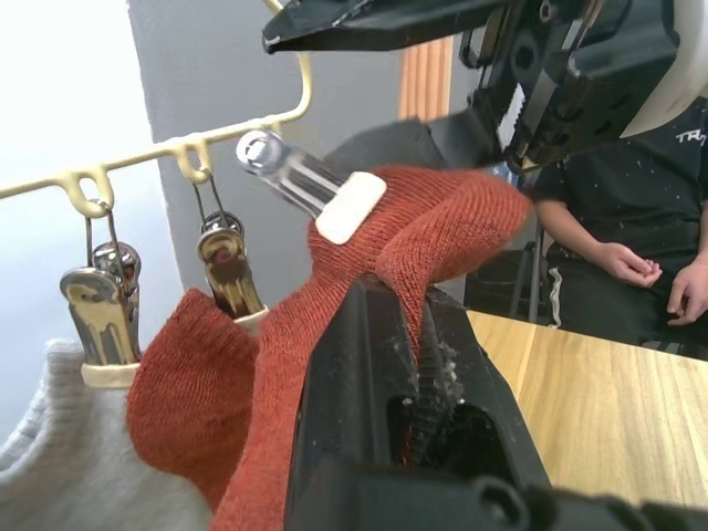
**Question:** Out of the seated person at (x=620, y=210) and pixel (x=678, y=24), which is closer in?
Options: pixel (x=678, y=24) | the seated person at (x=620, y=210)
**Answer:** pixel (x=678, y=24)

**Question:** As seen in the photo, which lies farther from the camera: the rust-red sock at (x=181, y=375) or pixel (x=440, y=159)?
Options: the rust-red sock at (x=181, y=375) | pixel (x=440, y=159)
**Answer:** pixel (x=440, y=159)

**Question:** How big is the depth gap between pixel (x=204, y=403) and pixel (x=471, y=197) (cm)?
**Answer:** 3.0 cm.

**Question:** Is it the case that pixel (x=701, y=423) is closer to the camera than pixel (x=535, y=295)?
Options: No | Yes
**Answer:** Yes

**Question:** How much is the distance from the seated person at (x=620, y=210) to the rust-red sock at (x=181, y=375)?
Options: 57.6 cm | 106.5 cm | 196.9 cm
**Answer:** 106.5 cm

**Question:** What's the distance to pixel (x=128, y=47) from the camera position?
Options: 146.5 cm | 71.0 cm
**Answer:** 71.0 cm

